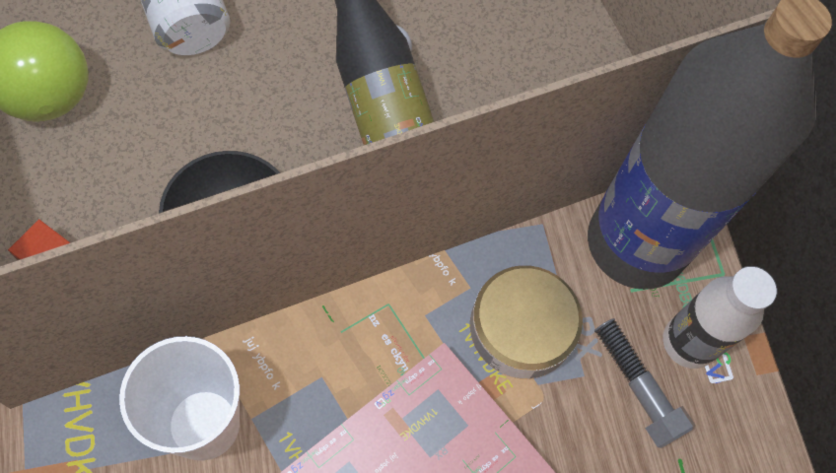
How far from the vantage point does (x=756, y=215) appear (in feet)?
3.403

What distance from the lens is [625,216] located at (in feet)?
2.229

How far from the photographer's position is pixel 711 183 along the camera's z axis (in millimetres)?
581

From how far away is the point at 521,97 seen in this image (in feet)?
1.856

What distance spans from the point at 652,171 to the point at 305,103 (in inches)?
12.83

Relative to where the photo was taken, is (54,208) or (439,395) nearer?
(439,395)

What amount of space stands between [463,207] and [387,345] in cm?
12.8

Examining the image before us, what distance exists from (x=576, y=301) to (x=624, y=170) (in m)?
0.112

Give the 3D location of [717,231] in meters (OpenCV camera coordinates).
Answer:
(0.215, -0.004, 0.660)

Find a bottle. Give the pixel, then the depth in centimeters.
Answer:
(710, 146), 54.9 centimeters

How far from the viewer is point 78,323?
1.966ft

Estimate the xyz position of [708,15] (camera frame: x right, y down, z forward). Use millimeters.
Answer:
(226, -172, 711)

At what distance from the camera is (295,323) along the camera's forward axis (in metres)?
0.727

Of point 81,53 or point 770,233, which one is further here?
point 770,233

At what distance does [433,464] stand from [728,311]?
9.26 inches

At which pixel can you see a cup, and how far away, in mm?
[182,398], 692 mm

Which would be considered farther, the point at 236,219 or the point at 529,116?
the point at 529,116

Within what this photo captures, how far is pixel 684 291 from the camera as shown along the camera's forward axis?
760mm

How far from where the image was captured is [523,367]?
691 mm
